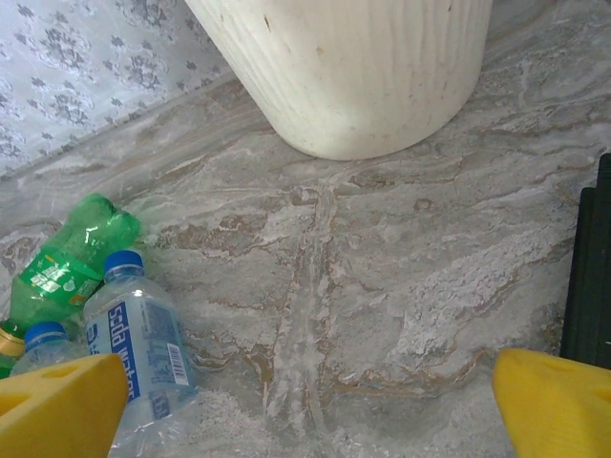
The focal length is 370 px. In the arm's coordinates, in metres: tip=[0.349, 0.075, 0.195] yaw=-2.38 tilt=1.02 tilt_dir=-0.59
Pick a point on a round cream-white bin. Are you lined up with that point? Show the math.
Round cream-white bin: at (352, 76)
Spot straight below the gripper: (405, 418)
Offset right in the image: about 0.010 m (as if seen from straight overhead; perspective puts the point's pixel left of the landing spot)
Offset up in the image: about 0.199 m
Image right, in the arm's axes = (cos(yaw), sin(yaw)) = (cos(-2.38), sin(-2.38)) = (-0.724, -0.690)
Image up, in the arm's axes = (-sin(yaw), cos(yaw)) = (0.690, -0.724)
Move = offset right * image right + offset up * image up = 0.010 * (-0.724, -0.690) + 0.199 * (0.690, -0.724) = (0.130, -0.151) m
New position = tip + move = (0.349, 0.075) + (0.130, -0.151) = (0.479, -0.076) m
Length of the move = sqrt(0.130^2 + (-0.151)^2) = 0.199 m
Lined up (within 0.02 m)? 0.199 >= 0.02, so no
